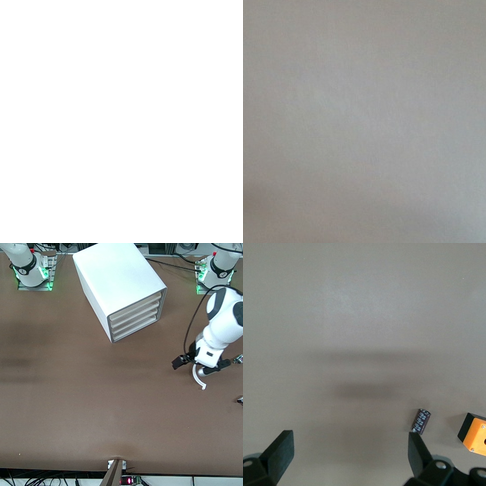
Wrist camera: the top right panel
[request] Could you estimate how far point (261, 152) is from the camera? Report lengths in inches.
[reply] about 13.2 in
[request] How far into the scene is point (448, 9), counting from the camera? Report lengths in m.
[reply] about 0.402 m
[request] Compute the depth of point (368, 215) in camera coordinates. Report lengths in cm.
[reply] about 38.5 cm
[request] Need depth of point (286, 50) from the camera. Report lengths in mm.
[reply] about 336 mm
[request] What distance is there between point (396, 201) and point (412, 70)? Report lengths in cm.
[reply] about 14.7 cm
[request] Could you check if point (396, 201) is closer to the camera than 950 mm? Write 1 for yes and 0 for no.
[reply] 1
